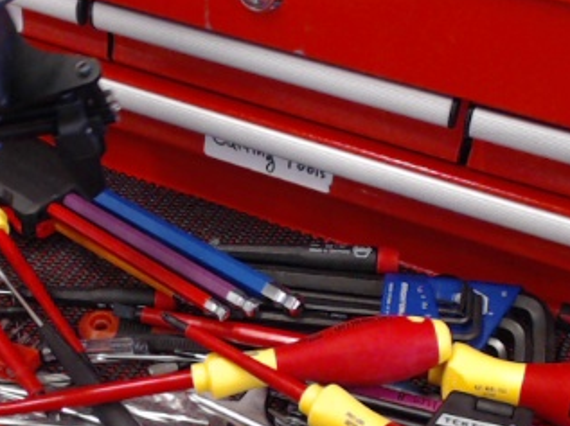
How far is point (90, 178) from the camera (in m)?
0.473
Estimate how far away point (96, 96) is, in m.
0.441
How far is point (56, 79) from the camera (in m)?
0.432
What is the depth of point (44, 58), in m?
0.439
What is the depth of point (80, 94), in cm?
44.2
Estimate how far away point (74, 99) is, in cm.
44.0
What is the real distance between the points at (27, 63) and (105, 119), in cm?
3.8
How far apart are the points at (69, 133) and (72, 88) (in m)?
0.020
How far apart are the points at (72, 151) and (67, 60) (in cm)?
3.8
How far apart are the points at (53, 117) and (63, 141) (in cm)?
1.1
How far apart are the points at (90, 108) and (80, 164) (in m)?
0.027
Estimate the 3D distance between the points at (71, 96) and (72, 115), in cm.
0.8
